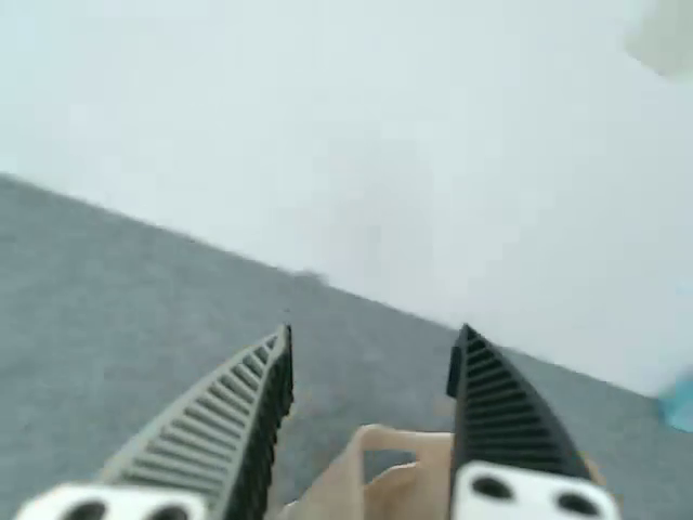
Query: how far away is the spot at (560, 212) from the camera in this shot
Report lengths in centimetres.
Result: 45.6
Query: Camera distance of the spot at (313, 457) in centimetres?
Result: 38.7
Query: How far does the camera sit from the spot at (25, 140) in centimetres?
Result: 42.0
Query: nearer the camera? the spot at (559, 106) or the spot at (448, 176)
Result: spot at (559, 106)
